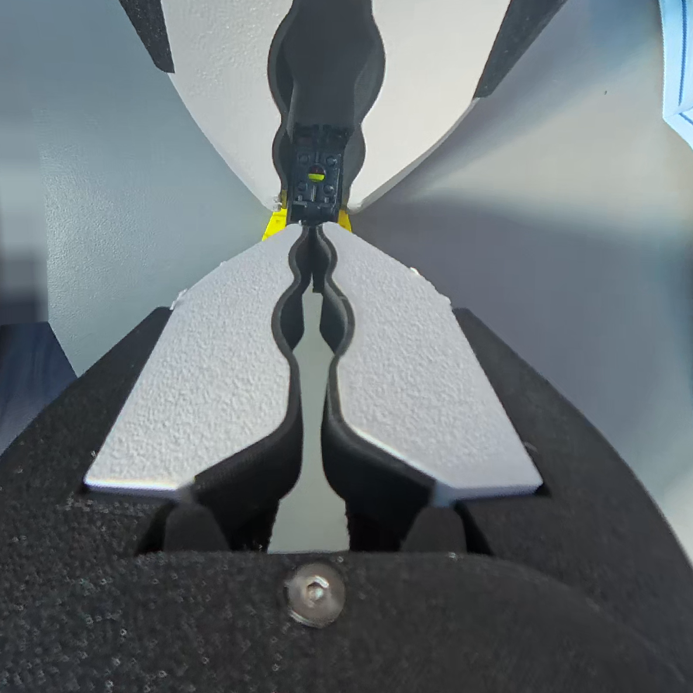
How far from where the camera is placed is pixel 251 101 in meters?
0.099

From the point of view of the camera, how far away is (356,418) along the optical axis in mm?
76

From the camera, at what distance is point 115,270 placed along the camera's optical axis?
0.154 metres

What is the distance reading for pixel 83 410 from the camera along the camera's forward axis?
0.073 meters

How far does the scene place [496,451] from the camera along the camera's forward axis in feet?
0.241

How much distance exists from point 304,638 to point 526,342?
0.156m

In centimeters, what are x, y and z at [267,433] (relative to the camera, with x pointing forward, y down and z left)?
(7.2, 1.2, 1.2)

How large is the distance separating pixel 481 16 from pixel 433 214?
0.263ft

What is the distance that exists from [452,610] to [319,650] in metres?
0.014

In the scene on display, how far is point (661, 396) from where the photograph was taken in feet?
0.669

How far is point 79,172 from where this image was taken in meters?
0.139

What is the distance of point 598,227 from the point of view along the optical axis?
0.563ft

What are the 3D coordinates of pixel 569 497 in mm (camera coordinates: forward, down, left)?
(69, 19, -29)

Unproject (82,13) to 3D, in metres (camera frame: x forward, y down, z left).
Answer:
(0.121, -0.100, 0.080)

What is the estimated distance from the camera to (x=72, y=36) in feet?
0.405
